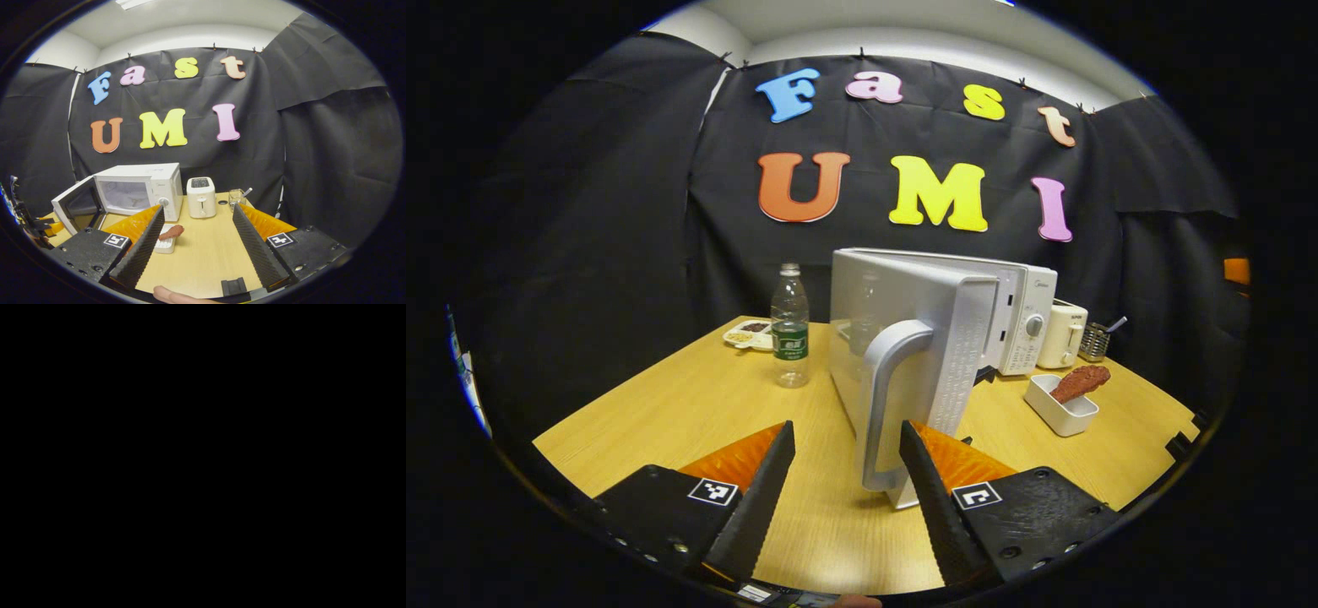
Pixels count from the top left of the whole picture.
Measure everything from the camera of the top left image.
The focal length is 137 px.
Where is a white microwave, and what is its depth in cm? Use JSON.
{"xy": [158, 183], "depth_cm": 52.6}
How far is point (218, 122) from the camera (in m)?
0.963
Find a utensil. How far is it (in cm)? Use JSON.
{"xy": [235, 197], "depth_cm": 63.2}
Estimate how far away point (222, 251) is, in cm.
34.4
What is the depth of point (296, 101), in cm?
66.2
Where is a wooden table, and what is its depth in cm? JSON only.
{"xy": [200, 257], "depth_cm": 32.3}
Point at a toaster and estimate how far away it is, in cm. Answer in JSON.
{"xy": [200, 197], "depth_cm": 57.5}
